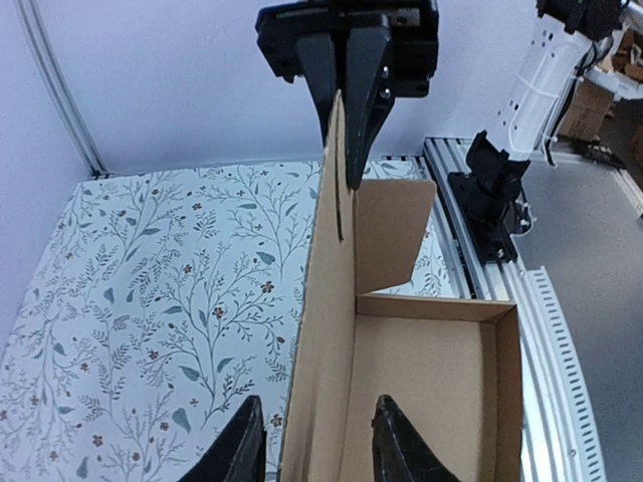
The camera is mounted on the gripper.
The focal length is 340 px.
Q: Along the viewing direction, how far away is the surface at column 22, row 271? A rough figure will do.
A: around 44 cm
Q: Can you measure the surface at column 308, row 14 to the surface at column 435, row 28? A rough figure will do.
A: around 7 cm
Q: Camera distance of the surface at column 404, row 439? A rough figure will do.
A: around 7 cm
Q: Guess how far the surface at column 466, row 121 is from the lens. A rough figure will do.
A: around 65 cm
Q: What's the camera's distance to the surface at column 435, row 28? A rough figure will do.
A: around 16 cm
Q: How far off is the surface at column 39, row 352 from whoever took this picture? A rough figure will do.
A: around 38 cm
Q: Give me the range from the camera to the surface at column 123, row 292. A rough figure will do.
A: around 45 cm
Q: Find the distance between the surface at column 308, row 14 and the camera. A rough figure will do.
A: around 16 cm
